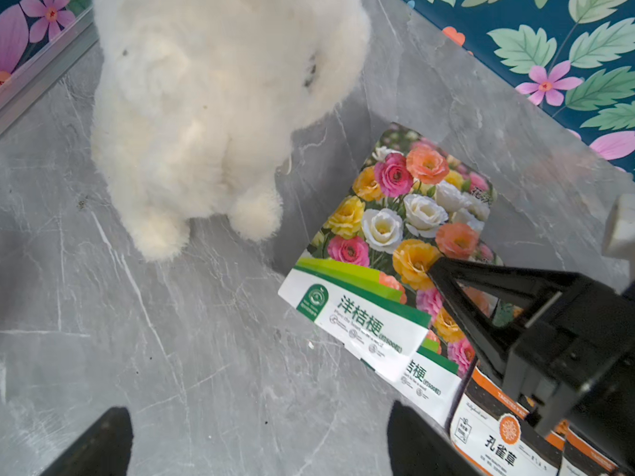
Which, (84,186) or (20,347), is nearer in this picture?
(20,347)

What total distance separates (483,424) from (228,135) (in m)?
0.336

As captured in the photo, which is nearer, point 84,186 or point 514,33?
point 84,186

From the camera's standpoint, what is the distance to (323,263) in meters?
0.263

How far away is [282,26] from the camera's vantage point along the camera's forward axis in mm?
100

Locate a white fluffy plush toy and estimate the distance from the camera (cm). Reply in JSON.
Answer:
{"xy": [210, 106], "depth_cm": 10.1}

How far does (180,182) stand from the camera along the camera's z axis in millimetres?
108

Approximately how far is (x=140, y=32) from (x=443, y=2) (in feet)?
1.511

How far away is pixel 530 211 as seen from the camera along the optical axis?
410 mm

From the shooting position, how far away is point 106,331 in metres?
0.214

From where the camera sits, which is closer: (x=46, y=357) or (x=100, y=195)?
(x=46, y=357)

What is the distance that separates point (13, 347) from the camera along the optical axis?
189 mm

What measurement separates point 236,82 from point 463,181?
0.769 feet

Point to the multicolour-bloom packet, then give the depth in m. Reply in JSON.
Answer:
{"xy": [391, 214], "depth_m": 0.270}

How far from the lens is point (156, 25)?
8.8 centimetres

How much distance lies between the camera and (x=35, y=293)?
20.2 cm

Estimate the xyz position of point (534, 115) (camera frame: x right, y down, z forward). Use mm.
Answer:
(272, -147, 459)

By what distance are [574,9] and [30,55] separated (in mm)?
568

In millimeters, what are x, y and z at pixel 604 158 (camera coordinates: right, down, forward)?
(374, -98, 491)
